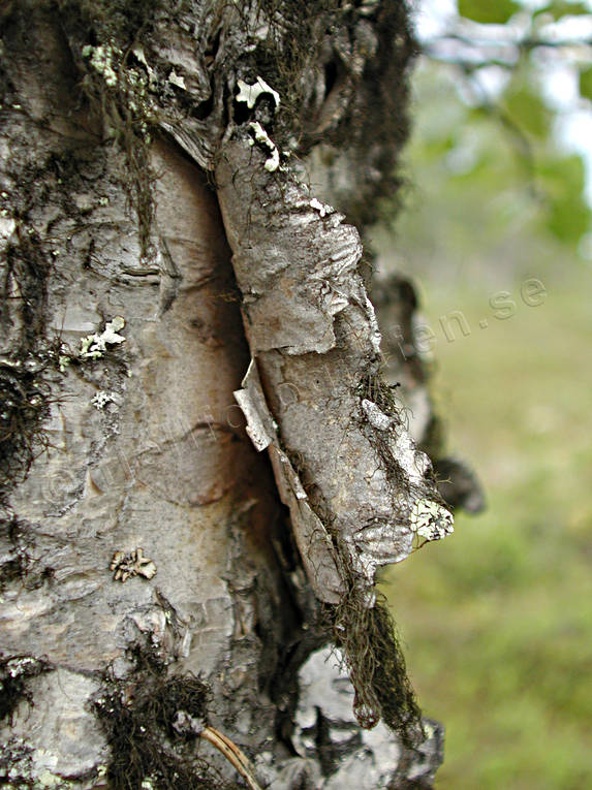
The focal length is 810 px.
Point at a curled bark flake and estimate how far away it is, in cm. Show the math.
Position in the image: (320, 379)
Edges: (246, 139), (370, 602)
Apparent size = √((370 − 246)² + (602 − 139)²) = 479 px
Actual size ≈ 13.0 cm
Depth = focal length × actual size / apparent size = 810 × 13.0 / 479 = 22.0 cm
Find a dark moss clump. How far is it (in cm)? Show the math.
Position in the image: (375, 663)
Edges: (348, 578), (406, 746)
Apparent size = √((406 − 348)² + (746 − 578)²) = 178 px
Actual size ≈ 5.0 cm
Depth = focal length × actual size / apparent size = 810 × 5.0 / 178 = 22.8 cm
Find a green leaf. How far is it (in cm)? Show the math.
Position in the image: (565, 197)
Edges: (559, 157), (571, 241)
Apparent size = √((571 − 559)² + (241 − 157)²) = 85 px
Actual size ≈ 4.5 cm
Depth = focal length × actual size / apparent size = 810 × 4.5 / 85 = 42.9 cm
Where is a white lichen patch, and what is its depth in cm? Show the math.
Position in the image: (267, 144)
Edges: (254, 121), (277, 168)
Apparent size = √((277 − 254)² + (168 − 121)²) = 52 px
Actual size ≈ 1.4 cm
Depth = focal length × actual size / apparent size = 810 × 1.4 / 52 = 21.8 cm
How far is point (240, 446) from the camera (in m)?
0.250
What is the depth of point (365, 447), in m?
0.220
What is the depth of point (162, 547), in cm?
23.3
